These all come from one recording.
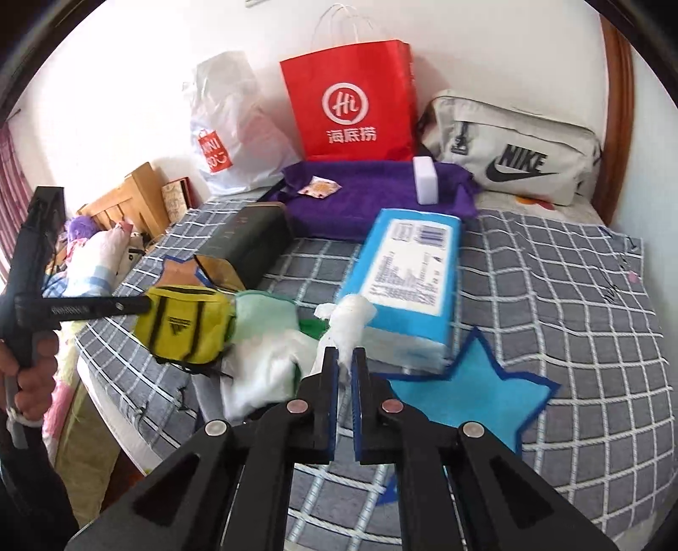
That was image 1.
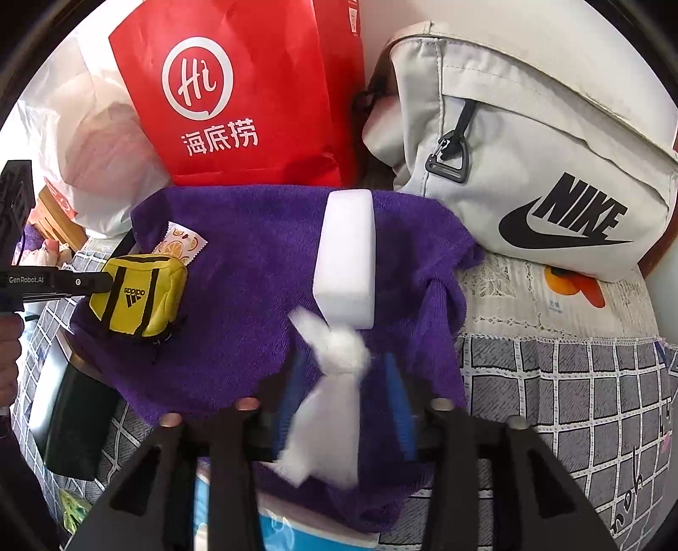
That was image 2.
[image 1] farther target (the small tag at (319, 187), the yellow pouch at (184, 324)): The small tag
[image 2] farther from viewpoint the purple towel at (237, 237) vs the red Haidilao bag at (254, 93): The purple towel
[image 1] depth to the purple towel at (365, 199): 16.4 in
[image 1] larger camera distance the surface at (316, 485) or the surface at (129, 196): The surface at (129, 196)
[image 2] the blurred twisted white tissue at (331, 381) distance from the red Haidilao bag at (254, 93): 8.3 in
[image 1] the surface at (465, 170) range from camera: 15.0 in
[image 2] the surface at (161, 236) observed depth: 9.7 in
